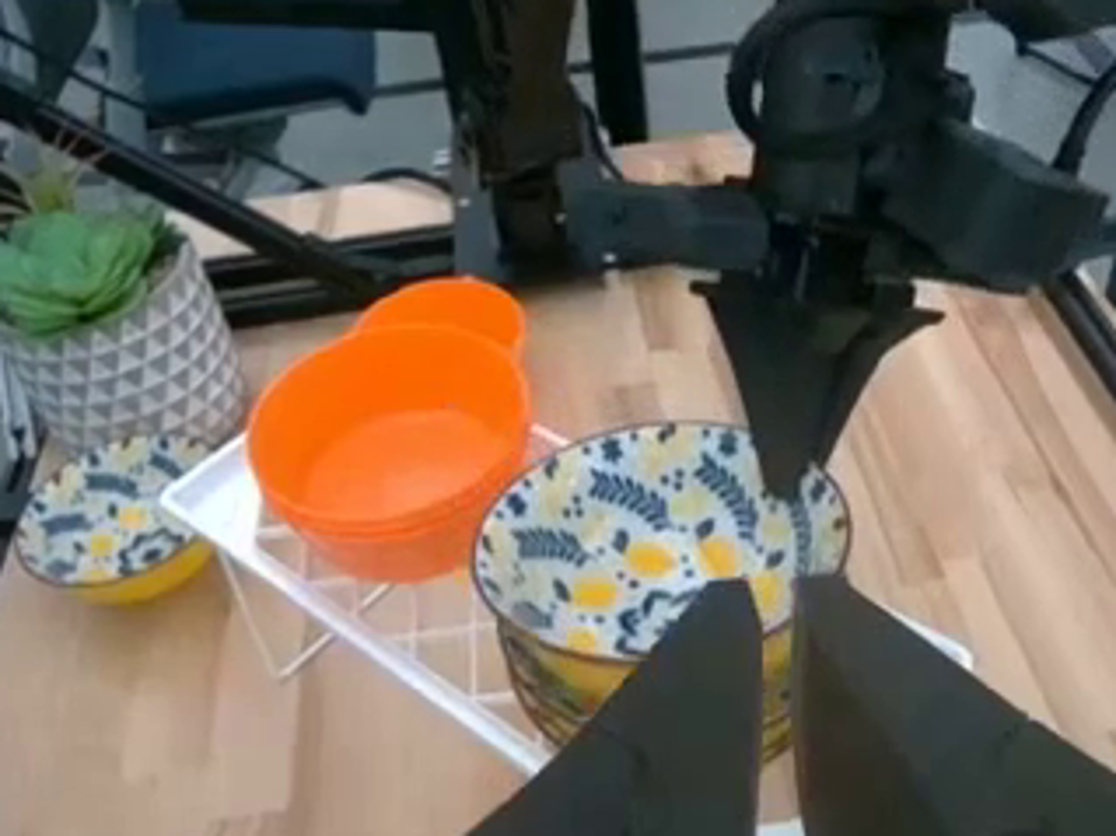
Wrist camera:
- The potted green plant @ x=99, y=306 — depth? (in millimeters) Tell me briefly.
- Somewhere near 675 millimeters.
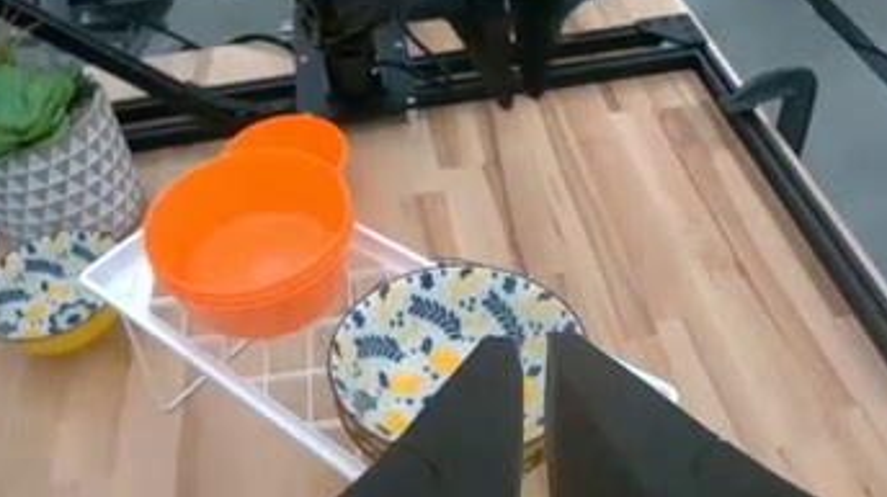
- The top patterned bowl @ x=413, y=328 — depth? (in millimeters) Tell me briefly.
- Somewhere near 432 millimeters.
